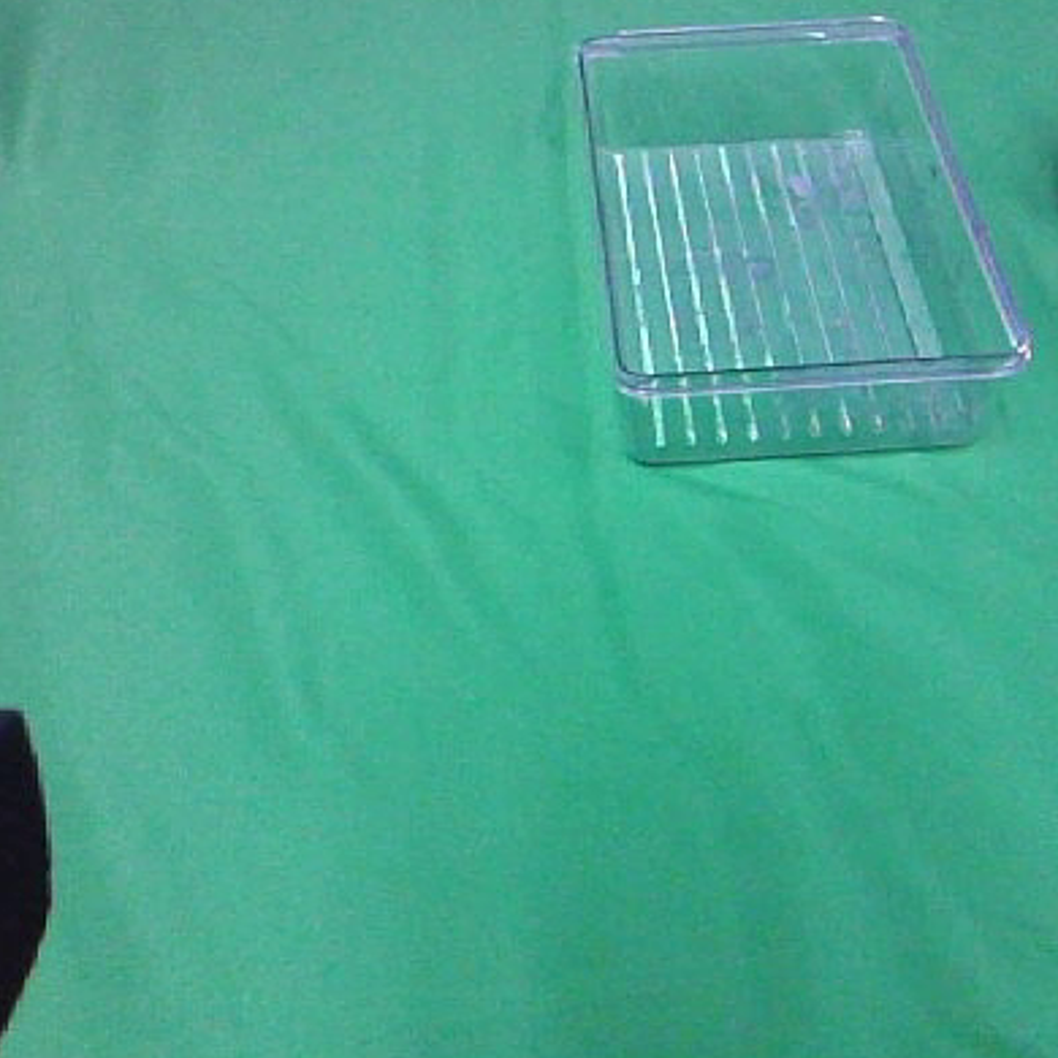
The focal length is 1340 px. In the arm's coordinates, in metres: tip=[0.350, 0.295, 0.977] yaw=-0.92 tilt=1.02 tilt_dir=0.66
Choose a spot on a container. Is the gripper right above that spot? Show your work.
Container: at (801, 408)
Where the gripper would land: below the picture
Gap right in the picture ≈ 0.079 m
Gap up in the picture ≈ 0.242 m
Picture right, in the arm's axes = (cos(yaw), sin(yaw)) = (cos(-0.92), sin(-0.92)) = (0.606, -0.796)
Picture up, in the arm's axes = (-sin(yaw), cos(yaw)) = (0.796, 0.606)
Move = gap right × picture right + gap up × picture up = 0.079 × (0.606, -0.796) + 0.242 × (0.796, 0.606) = (0.241, 0.084) m
New position = tip + move = (0.350, 0.295) + (0.241, 0.084) = (0.591, 0.379) m
Distance to move = √(0.241² + 0.084²) = 0.255 m
Lined up (within 0.02 m)? 0.255 ≥ 0.02, so no
